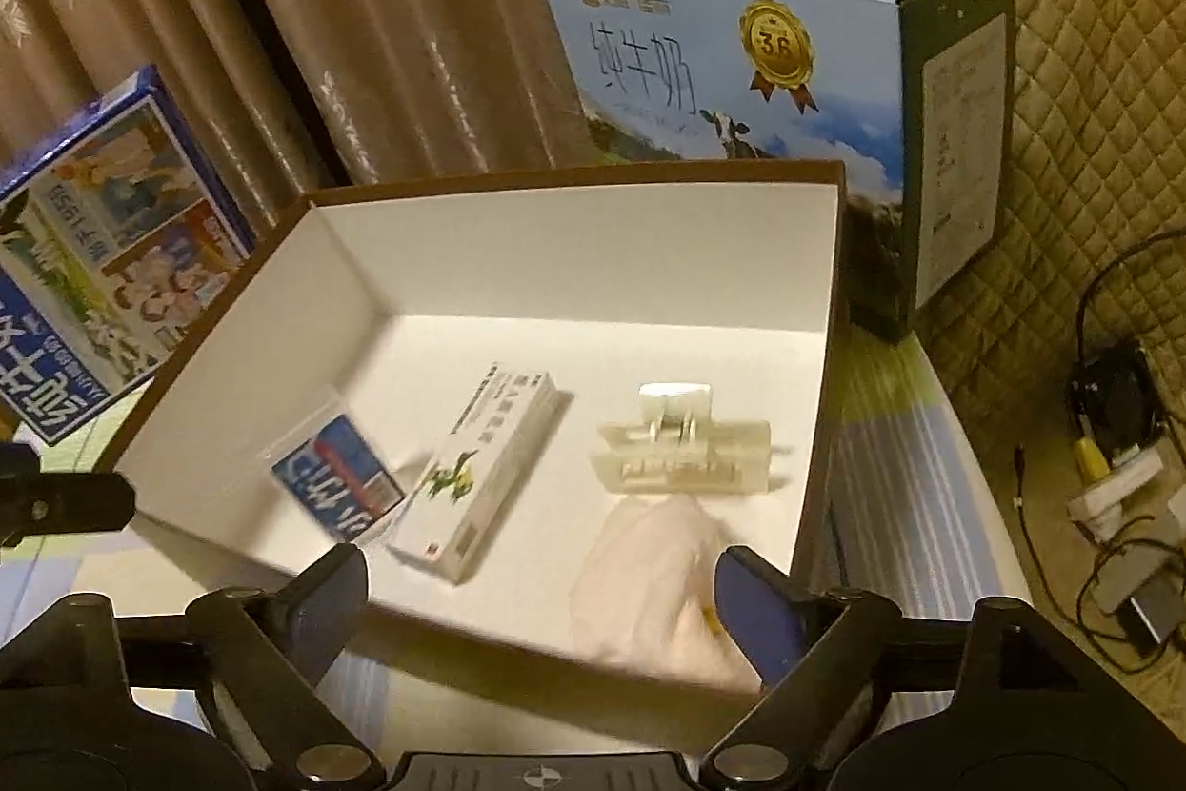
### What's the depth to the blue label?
36 centimeters

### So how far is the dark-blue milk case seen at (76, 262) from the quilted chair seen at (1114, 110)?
87 centimeters

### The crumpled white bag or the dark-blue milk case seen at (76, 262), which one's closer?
the crumpled white bag

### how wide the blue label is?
5 centimeters

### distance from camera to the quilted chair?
41 centimeters

